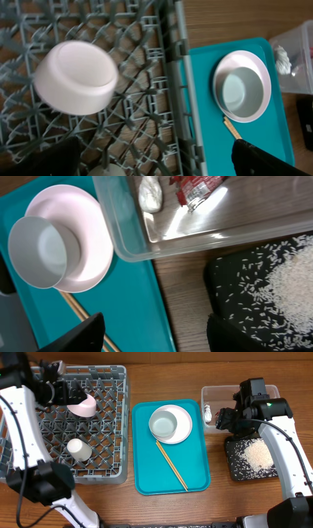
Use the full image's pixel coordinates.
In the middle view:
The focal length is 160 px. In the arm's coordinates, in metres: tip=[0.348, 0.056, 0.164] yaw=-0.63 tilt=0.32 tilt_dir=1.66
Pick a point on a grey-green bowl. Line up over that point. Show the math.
Grey-green bowl: at (37, 251)
Going straight down, the gripper lands at: (178, 265)
Error right in the image ≈ -0.270 m
Error up in the image ≈ 0.015 m
Image right, in the arm's axes = (cos(yaw), sin(yaw)) = (cos(-0.63), sin(-0.63)) = (0.808, -0.589)
Image up, in the arm's axes = (-sin(yaw), cos(yaw)) = (0.589, 0.808)
Move = error right * image right + error up * image up = -0.270 * (0.808, -0.589) + 0.015 * (0.589, 0.808) = (-0.209, 0.171) m
Goal = tip + move = (0.348, 0.056) + (-0.209, 0.171) = (0.139, 0.227) m
Length of the move = sqrt((-0.209)^2 + 0.171^2) = 0.270 m
Lined up before moving (within 0.02 m)? 0.270 >= 0.02, so no
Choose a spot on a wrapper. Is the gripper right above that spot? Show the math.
Wrapper: at (196, 188)
Going straight down, the gripper lands at: (178, 265)
Error right in the image ≈ 0.023 m
Error up in the image ≈ 0.116 m
Image right, in the arm's axes = (cos(yaw), sin(yaw)) = (cos(-0.63), sin(-0.63)) = (0.808, -0.589)
Image up, in the arm's axes = (-sin(yaw), cos(yaw)) = (0.589, 0.808)
Move = error right * image right + error up * image up = 0.023 * (0.808, -0.589) + 0.116 * (0.589, 0.808) = (0.087, 0.080) m
Goal = tip + move = (0.348, 0.056) + (0.087, 0.080) = (0.435, 0.136) m
Length of the move = sqrt(0.087^2 + 0.080^2) = 0.118 m
Lined up (within 0.02 m)? 0.118 >= 0.02, so no
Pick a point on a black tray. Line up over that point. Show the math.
Black tray: at (225, 278)
Going straight down, the gripper lands at: (178, 265)
Error right in the image ≈ 0.073 m
Error up in the image ≈ -0.016 m
Image right, in the arm's axes = (cos(yaw), sin(yaw)) = (cos(-0.63), sin(-0.63)) = (0.808, -0.589)
Image up, in the arm's axes = (-sin(yaw), cos(yaw)) = (0.589, 0.808)
Move = error right * image right + error up * image up = 0.073 * (0.808, -0.589) + (-0.016) * (0.589, 0.808) = (0.050, -0.056) m
Goal = tip + move = (0.348, 0.056) + (0.050, -0.056) = (0.398, 0.000) m
Length of the move = sqrt(0.050^2 + (-0.056)^2) = 0.075 m
Lined up before moving (within 0.02 m)? 0.075 >= 0.02, so no
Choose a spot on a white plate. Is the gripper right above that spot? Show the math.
White plate: at (93, 249)
Going straight down, the gripper lands at: (178, 265)
Error right in the image ≈ -0.152 m
Error up in the image ≈ 0.022 m
Image right, in the arm's axes = (cos(yaw), sin(yaw)) = (cos(-0.63), sin(-0.63)) = (0.808, -0.589)
Image up, in the arm's axes = (-sin(yaw), cos(yaw)) = (0.589, 0.808)
Move = error right * image right + error up * image up = -0.152 * (0.808, -0.589) + 0.022 * (0.589, 0.808) = (-0.110, 0.107) m
Goal = tip + move = (0.348, 0.056) + (-0.110, 0.107) = (0.238, 0.163) m
Length of the move = sqrt((-0.110)^2 + 0.107^2) = 0.153 m
Lined up (within 0.02 m)? 0.153 >= 0.02, so no
